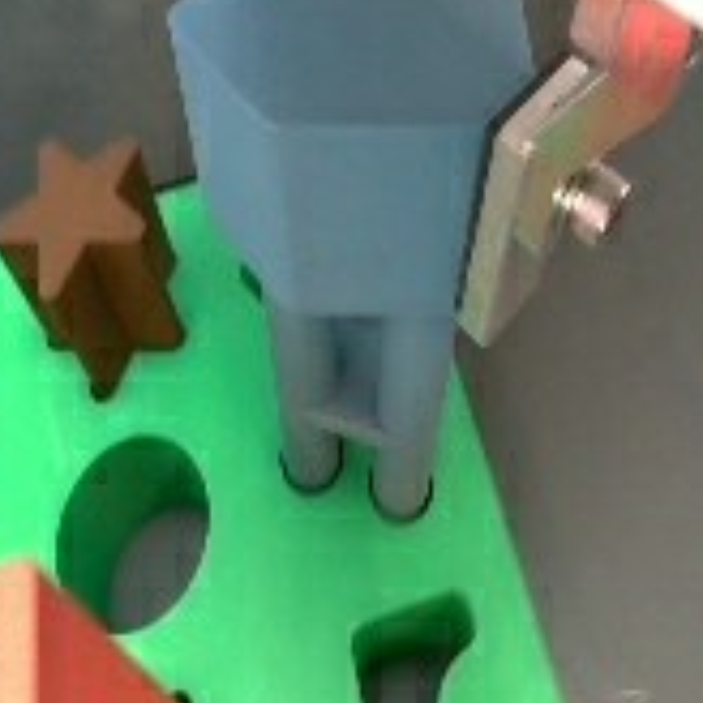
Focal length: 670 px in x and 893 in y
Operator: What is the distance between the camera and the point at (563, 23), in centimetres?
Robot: 35.5 cm or so.
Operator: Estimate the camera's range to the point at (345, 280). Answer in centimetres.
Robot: About 14.5 cm.
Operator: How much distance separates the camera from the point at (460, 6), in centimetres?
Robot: I'd estimate 13.5 cm.
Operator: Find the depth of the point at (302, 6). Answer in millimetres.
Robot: 134 mm.
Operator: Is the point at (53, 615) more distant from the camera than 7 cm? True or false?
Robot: true
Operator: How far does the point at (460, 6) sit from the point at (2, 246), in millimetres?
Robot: About 164 mm apart.
